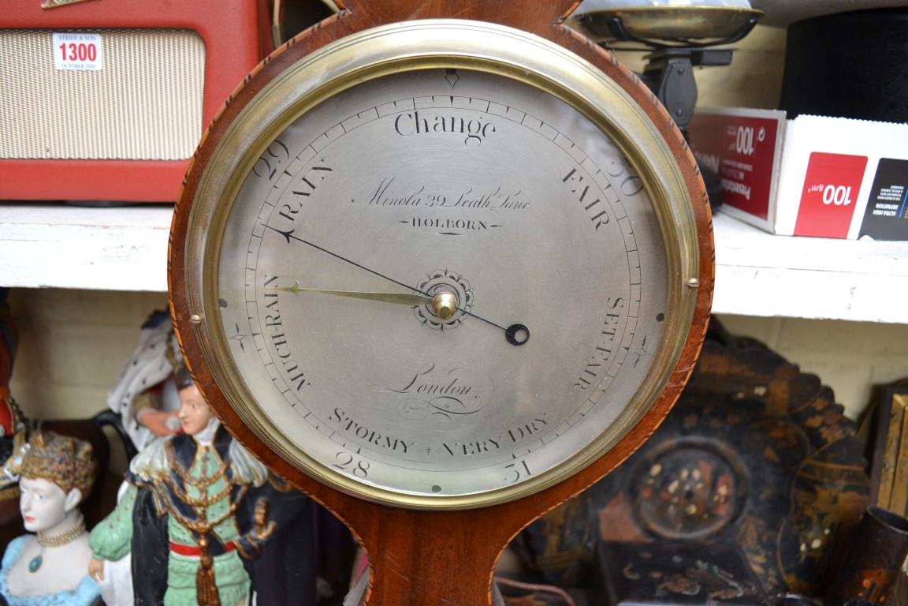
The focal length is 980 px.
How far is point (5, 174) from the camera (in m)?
0.555
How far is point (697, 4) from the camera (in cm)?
51.0
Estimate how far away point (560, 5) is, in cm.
40.5
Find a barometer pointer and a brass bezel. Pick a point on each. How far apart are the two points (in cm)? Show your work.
Barometer pointer: pixel (434, 302), depth ≈ 42.3 cm
Brass bezel: pixel (427, 55), depth ≈ 39.4 cm
Offset across the image ≈ 9.9 cm
Depth offset = 42.3 - 39.4 = 2.9 cm
Straight-line distance = √(offset across the image² + depth offset²) = √(9.9² + 2.9²) = 10.3 cm
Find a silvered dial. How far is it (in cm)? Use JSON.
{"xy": [442, 286], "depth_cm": 42.8}
